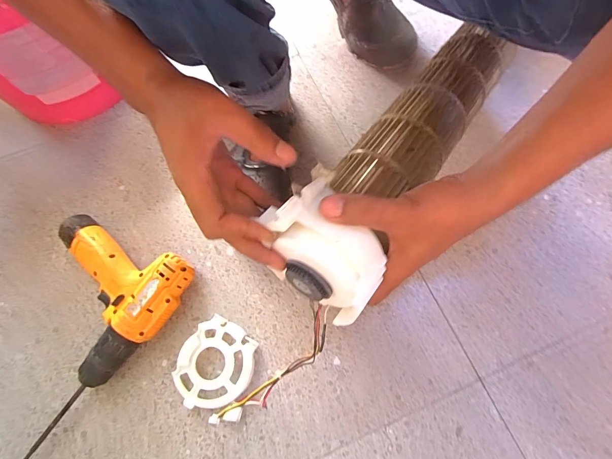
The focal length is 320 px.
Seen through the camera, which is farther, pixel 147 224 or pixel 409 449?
pixel 147 224

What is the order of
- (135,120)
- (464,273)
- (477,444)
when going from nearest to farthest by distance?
1. (477,444)
2. (464,273)
3. (135,120)

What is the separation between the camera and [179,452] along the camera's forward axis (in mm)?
388

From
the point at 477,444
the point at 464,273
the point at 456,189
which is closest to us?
the point at 456,189

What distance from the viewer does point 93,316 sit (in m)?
0.448

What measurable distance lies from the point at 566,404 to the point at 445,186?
334 millimetres

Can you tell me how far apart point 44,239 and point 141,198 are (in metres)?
0.149

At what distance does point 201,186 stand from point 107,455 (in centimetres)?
37.3

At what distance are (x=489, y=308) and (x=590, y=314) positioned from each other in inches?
4.99

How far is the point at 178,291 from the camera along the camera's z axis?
420 mm

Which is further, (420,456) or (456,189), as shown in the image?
(420,456)

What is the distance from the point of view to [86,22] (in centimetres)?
26.1

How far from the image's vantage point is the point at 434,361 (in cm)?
41.1

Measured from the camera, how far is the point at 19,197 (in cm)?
51.0

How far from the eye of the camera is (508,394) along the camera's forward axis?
39.2cm

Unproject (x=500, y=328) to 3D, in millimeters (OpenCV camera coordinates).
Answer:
(253, 128, 421)

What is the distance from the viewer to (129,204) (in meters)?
0.501

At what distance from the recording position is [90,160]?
1.735 ft

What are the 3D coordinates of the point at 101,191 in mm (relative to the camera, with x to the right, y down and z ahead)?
(-322, -60, 509)

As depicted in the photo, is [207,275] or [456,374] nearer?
[456,374]

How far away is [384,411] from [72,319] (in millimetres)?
431

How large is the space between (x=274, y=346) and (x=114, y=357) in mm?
193

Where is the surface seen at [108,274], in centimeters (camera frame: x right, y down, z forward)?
(-25.7, 5.9, 42.2)
